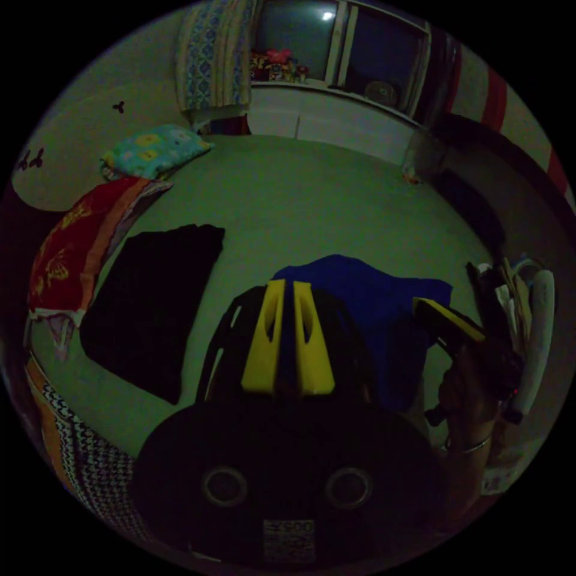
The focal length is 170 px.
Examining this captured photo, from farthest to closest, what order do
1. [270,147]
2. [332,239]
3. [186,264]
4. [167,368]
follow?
[270,147], [332,239], [186,264], [167,368]

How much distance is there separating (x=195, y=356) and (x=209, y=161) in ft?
2.556

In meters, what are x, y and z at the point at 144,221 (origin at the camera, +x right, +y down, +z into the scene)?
(-0.409, -0.200, 0.343)

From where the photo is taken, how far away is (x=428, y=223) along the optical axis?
47.6 centimetres

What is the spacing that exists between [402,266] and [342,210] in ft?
0.691

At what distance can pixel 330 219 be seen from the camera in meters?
0.378

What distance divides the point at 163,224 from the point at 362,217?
0.520 metres

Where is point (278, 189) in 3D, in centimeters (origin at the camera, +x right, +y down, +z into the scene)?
(-3.2, -29.7, 43.4)

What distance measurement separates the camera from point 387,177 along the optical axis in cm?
67.3

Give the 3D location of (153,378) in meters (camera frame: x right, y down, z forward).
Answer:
(-0.203, 0.128, 0.184)

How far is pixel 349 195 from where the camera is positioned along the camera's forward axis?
0.465m

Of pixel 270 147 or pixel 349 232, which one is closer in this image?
pixel 349 232

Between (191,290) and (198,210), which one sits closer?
(191,290)

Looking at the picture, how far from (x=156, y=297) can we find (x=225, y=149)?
2.924ft

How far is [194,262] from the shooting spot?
26.1cm

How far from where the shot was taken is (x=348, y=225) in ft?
1.232

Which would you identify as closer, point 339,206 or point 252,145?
point 339,206

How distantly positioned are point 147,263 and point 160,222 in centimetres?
16.7

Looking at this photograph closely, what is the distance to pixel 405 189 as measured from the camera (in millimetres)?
628

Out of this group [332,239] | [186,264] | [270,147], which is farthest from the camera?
[270,147]

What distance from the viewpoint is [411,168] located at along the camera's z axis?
0.722 m

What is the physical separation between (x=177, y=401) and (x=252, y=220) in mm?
366

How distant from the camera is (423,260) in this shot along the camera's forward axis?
1.172 ft
